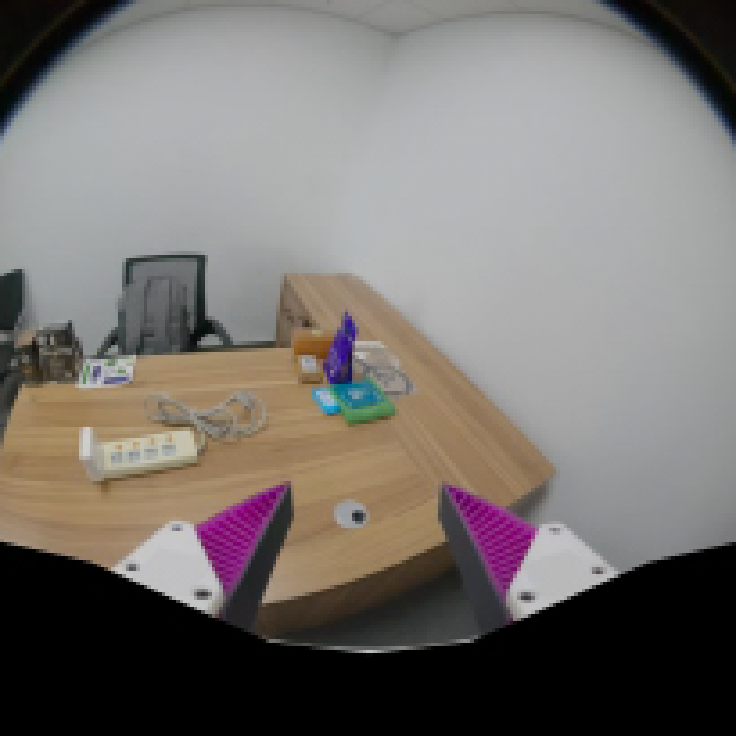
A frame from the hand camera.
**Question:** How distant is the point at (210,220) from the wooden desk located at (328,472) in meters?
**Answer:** The real-world distance between the wooden desk located at (328,472) and the point at (210,220) is approximately 1.640m.

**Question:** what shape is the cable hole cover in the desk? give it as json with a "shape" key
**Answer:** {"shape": "round"}

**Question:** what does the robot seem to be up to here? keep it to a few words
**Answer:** probably tidying or picking items off a desk

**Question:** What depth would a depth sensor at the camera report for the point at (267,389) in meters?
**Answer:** The camera's distance to the point at (267,389) comes out to 0.812m.

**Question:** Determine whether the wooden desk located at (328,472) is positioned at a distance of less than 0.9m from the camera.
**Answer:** Yes.

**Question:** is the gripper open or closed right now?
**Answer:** it's open

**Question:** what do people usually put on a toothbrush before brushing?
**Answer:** toothpaste

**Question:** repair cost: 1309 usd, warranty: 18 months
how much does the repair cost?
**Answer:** 1309 usd

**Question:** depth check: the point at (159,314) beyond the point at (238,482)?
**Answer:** Yes.

